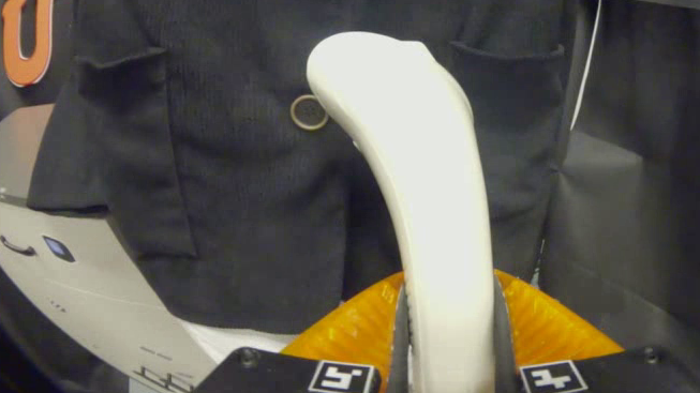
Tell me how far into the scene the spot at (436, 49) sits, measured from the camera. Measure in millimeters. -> 195
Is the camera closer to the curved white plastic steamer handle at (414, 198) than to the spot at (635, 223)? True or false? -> true
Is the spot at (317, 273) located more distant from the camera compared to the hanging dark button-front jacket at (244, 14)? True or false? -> true
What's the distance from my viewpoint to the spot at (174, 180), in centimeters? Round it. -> 21
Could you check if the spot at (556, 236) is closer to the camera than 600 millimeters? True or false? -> false
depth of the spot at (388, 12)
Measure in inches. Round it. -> 7
